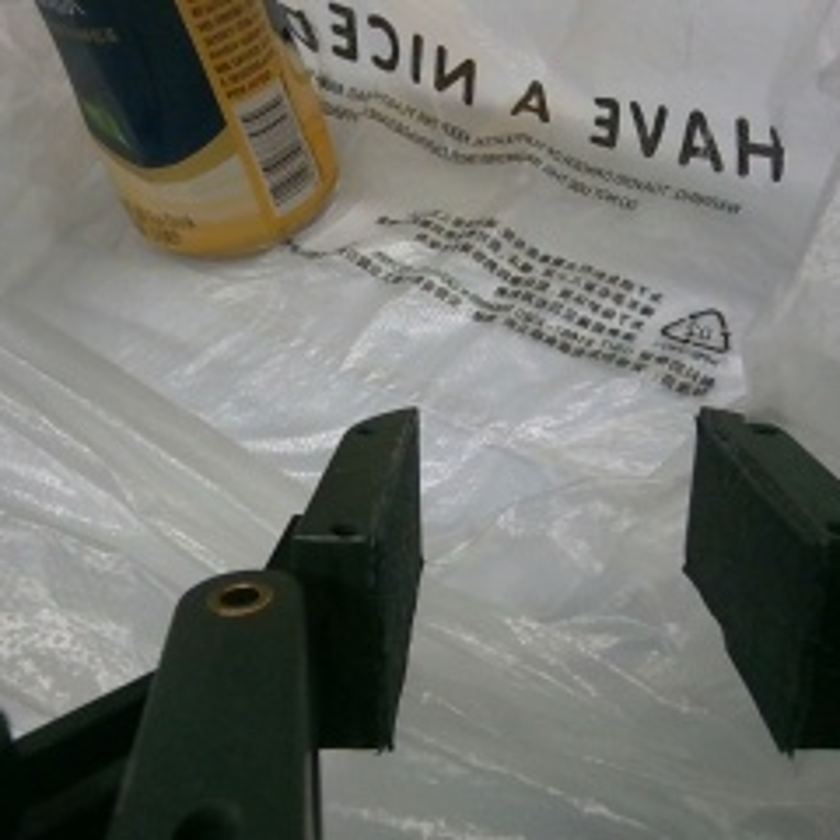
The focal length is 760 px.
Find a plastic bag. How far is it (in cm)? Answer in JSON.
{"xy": [600, 162], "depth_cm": 21.0}
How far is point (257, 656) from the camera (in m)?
0.061
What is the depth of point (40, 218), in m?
0.219
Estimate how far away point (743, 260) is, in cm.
18.5
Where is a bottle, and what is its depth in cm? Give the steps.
Position in the image: (197, 96)
Edge pixels: (99, 146), (299, 63)
Size in the image = √((299 − 99)² + (146 − 63)²) = 217 px
Real size ≈ 5.4 cm
Depth = focal length × real size ÷ size in the image = 760 × 5.4 ÷ 217 = 18.9 cm
